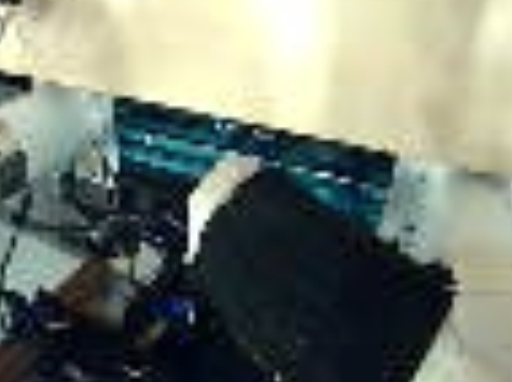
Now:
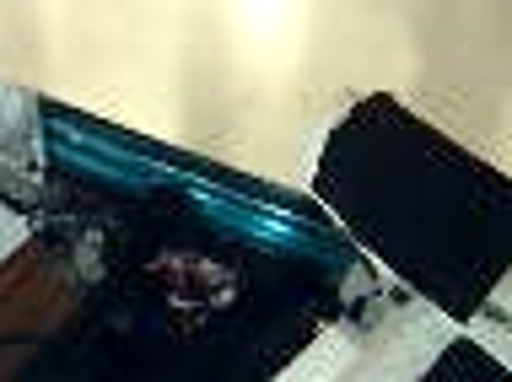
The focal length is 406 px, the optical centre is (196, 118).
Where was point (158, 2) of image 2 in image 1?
[228, 10]
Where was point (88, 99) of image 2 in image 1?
[170, 94]
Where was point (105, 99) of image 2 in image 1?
[185, 92]
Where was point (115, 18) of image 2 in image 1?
[194, 26]
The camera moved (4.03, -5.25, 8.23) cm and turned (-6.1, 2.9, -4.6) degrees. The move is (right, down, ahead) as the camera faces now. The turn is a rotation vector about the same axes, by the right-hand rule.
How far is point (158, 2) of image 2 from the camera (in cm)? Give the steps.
Same point in image 1: (228, 10)
Lens distortion: small
With the camera's turn undone = (228, 10) rotated by (6.1, -2.9, 4.6) degrees = (219, -35)
Parallax in x = 219 - 158 = 61 px
Pixels from centre = 219 - 196 = 23 px
Depth = (focal length * move right - pixels from centre * move ahead) / parallax = (406 * 4.03 - 23 * 8.23) / 61 = (1636.18 - 189.29) / 61 = 1446.89 / 61 = 23.7 cm
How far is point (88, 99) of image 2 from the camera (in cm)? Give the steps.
Same point in image 1: (170, 94)
Lens distortion: small
With the camera's turn undone = (170, 94) rotated by (6.1, -2.9, 4.6) degrees = (153, 47)
Parallax in x = 153 - 88 = 65 px
Pixels from centre = 153 - 196 = -43 px
Depth = (focal length * move right - pixels from centre * move ahead) / parallax = (406 * 4.03 - (-43) * 8.23) / 65 = (1636.18 - (-353.89)) / 65 = 1990.07 / 65 = 30.6 cm
